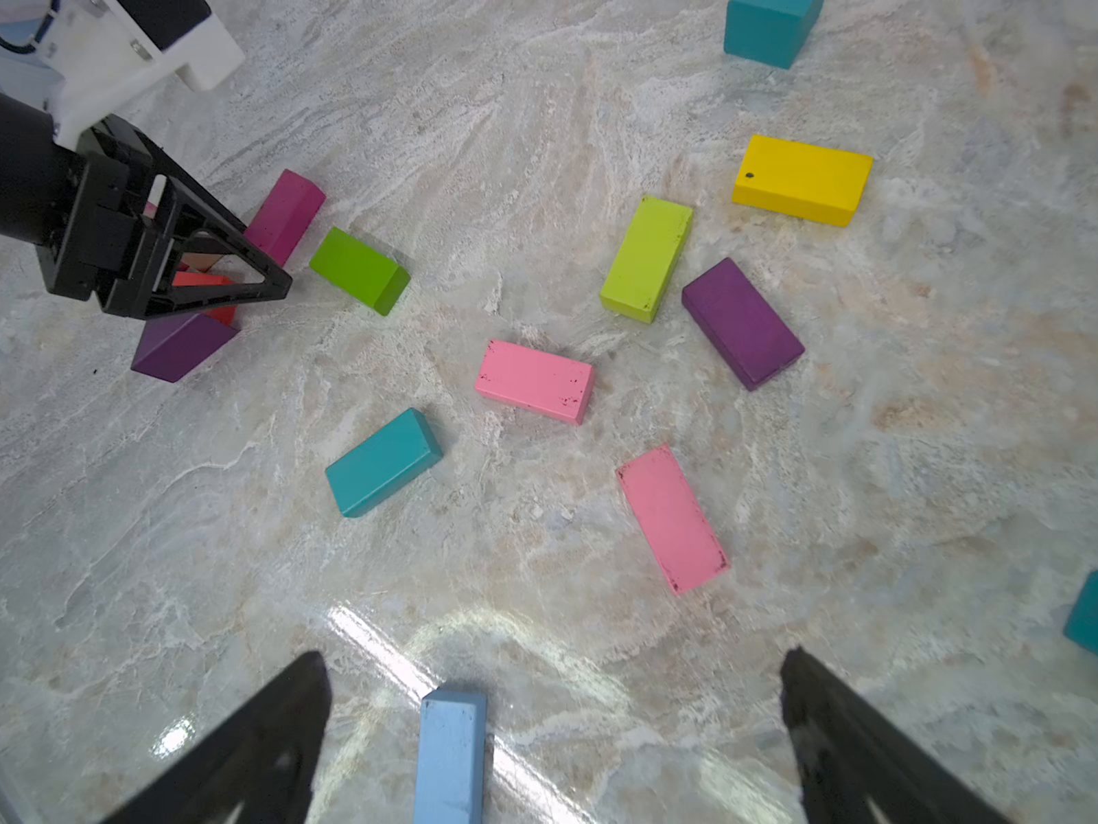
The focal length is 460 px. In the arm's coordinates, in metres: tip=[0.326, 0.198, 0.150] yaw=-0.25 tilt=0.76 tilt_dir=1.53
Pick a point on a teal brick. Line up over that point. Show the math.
Teal brick: pixel (382, 463)
Where the gripper would land: (618, 603)
Error right in the picture ≈ -0.127 m
Error up in the picture ≈ 0.065 m
Picture right, in the arm's axes = (cos(yaw), sin(yaw)) = (cos(-0.25), sin(-0.25)) = (0.969, -0.247)
Picture up, in the arm's axes = (-sin(yaw), cos(yaw)) = (0.247, 0.969)
Move = error right × picture right + error up × picture up = -0.127 × (0.969, -0.247) + 0.065 × (0.247, 0.969) = (-0.107, 0.094) m
Goal = tip + move = (0.326, 0.198) + (-0.107, 0.094) = (0.219, 0.292) m
Distance to move = √((-0.107)² + 0.094²) = 0.142 m
Already lined up (within 0.02 m)? 0.142 ≥ 0.02, so no
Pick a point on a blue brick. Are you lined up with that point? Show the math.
Blue brick: pixel (451, 757)
Where the gripper would land: (618, 603)
Error right in the picture ≈ -0.077 m
Error up in the picture ≈ -0.063 m
Picture right, in the arm's axes = (cos(yaw), sin(yaw)) = (cos(-0.25), sin(-0.25)) = (0.969, -0.247)
Picture up, in the arm's axes = (-sin(yaw), cos(yaw)) = (0.247, 0.969)
Move = error right × picture right + error up × picture up = -0.077 × (0.969, -0.247) + (-0.063) × (0.247, 0.969) = (-0.090, -0.042) m
Goal = tip + move = (0.326, 0.198) + (-0.090, -0.042) = (0.236, 0.156) m
Distance to move = √((-0.090)² + (-0.042)²) = 0.099 m
Lined up (within 0.02 m)? 0.099 ≥ 0.02, so no
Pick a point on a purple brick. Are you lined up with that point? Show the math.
Purple brick: pixel (740, 330)
Where the gripper would land: (618, 603)
Error right in the picture ≈ 0.064 m
Error up in the picture ≈ 0.123 m
Picture right, in the arm's axes = (cos(yaw), sin(yaw)) = (cos(-0.25), sin(-0.25)) = (0.969, -0.247)
Picture up, in the arm's axes = (-sin(yaw), cos(yaw)) = (0.247, 0.969)
Move = error right × picture right + error up × picture up = 0.064 × (0.969, -0.247) + 0.123 × (0.247, 0.969) = (0.092, 0.103) m
Goal = tip + move = (0.326, 0.198) + (0.092, 0.103) = (0.418, 0.301) m
Distance to move = √(0.092² + 0.103²) = 0.138 m
Lined up (within 0.02 m)? 0.138 ≥ 0.02, so no
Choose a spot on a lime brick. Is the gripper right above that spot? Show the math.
Lime brick: pixel (646, 255)
Where the gripper would land: (618, 603)
Error right in the picture ≈ 0.020 m
Error up in the picture ≈ 0.166 m
Picture right, in the arm's axes = (cos(yaw), sin(yaw)) = (cos(-0.25), sin(-0.25)) = (0.969, -0.247)
Picture up, in the arm's axes = (-sin(yaw), cos(yaw)) = (0.247, 0.969)
Move = error right × picture right + error up × picture up = 0.020 × (0.969, -0.247) + 0.166 × (0.247, 0.969) = (0.060, 0.156) m
Goal = tip + move = (0.326, 0.198) + (0.060, 0.156) = (0.386, 0.354) m
Distance to move = √(0.060² + 0.156²) = 0.167 m
Lined up (within 0.02 m)? 0.167 ≥ 0.02, so no
